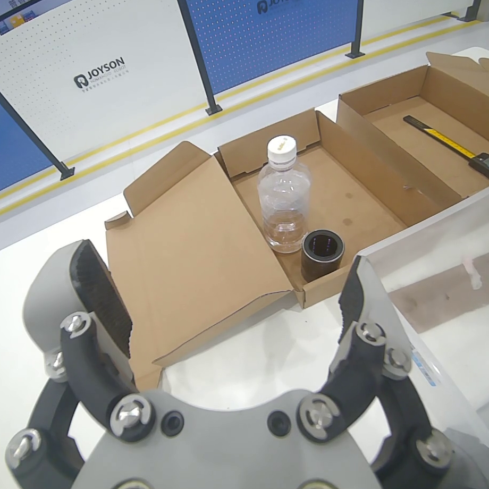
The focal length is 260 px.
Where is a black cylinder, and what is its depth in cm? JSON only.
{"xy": [321, 247], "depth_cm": 33.8}
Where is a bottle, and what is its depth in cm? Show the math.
Position in the image: (284, 179)
Opposite edges: (259, 194), (309, 194)
Apparent size = 309 - 259 = 50 px
True size ~ 6.0 cm
Distance = focal length * true size / apparent size = 260 * 6.0 / 50 = 31.2 cm
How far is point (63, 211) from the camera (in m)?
1.98
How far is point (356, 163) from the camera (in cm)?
43.0
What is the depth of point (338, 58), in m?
2.27
